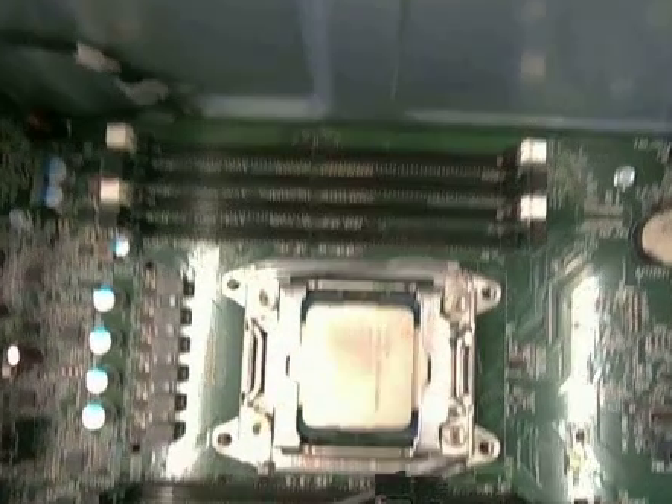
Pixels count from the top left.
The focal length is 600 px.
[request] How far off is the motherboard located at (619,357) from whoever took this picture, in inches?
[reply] Approx. 8.6 in
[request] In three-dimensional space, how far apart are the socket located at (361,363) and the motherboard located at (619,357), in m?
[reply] Approx. 0.097 m
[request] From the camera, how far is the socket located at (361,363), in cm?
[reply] Approx. 21.4 cm
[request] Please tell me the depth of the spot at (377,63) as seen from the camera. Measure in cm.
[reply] Approx. 19.0 cm
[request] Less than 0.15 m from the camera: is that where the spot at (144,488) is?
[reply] No
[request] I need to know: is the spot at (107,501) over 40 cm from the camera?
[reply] No
